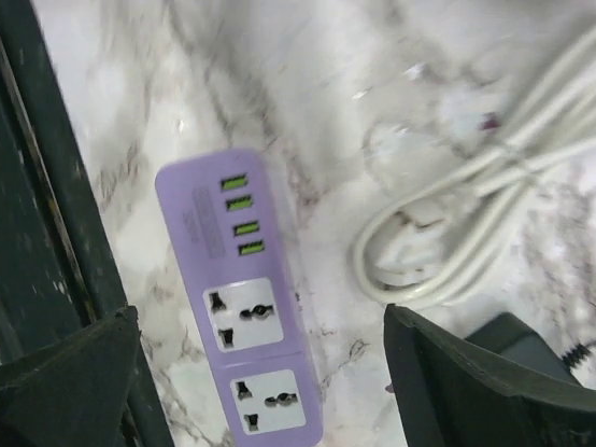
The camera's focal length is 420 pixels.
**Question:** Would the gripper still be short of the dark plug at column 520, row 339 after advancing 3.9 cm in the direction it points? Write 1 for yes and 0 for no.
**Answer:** 0

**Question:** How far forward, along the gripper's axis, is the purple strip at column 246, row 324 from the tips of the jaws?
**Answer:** 2.9 cm.

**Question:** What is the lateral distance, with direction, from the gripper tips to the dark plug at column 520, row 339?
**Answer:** Right: 12.2 cm.

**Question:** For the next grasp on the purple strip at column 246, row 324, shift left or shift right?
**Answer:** Left.

